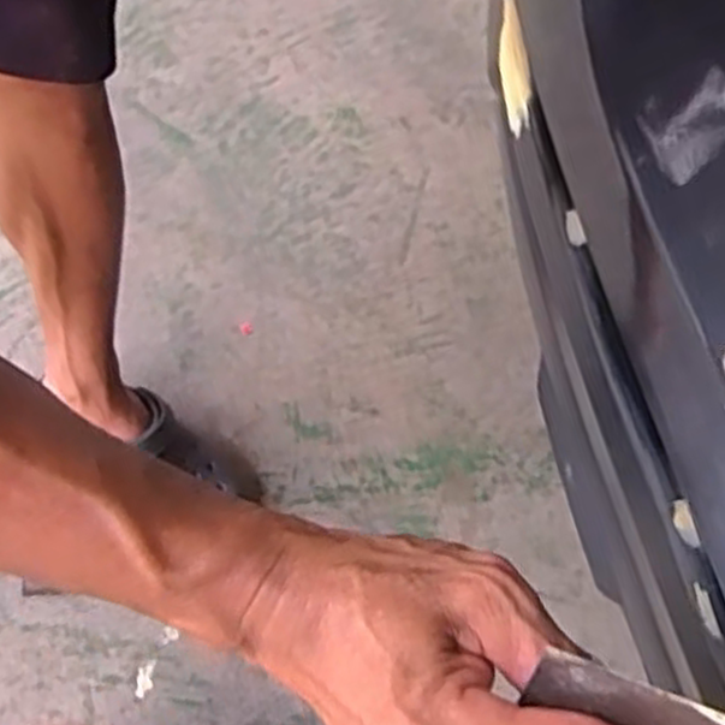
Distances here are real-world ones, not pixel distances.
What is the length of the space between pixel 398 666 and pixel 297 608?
1.61 inches

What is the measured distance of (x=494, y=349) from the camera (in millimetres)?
1074

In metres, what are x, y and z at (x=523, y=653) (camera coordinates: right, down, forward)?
(0.048, 0.087, 0.272)

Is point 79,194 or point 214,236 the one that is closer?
point 79,194

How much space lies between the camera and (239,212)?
1.158 m

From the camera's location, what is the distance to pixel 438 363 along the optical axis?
105.4 centimetres

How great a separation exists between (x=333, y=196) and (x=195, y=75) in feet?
0.936

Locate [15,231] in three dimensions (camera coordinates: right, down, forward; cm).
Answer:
(-26.5, -9.8, 69.9)

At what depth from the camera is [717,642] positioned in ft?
1.131

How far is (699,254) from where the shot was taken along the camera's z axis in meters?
0.307

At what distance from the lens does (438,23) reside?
56.06 inches

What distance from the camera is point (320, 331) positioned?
1.061 meters

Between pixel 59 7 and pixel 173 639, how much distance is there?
53.6cm

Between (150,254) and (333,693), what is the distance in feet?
2.920

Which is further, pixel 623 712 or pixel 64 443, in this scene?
pixel 64 443

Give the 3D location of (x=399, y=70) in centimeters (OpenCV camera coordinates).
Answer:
(4.7, -40.0, 135.6)

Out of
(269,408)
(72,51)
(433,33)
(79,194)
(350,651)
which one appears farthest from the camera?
(433,33)

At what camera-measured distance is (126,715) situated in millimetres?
783

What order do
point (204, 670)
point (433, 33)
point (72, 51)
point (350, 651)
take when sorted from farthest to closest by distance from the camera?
point (433, 33)
point (204, 670)
point (72, 51)
point (350, 651)

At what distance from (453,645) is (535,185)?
29.0 cm

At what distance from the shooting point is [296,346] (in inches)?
41.09

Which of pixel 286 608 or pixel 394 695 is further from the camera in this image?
pixel 286 608

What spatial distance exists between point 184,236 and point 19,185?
1.533ft
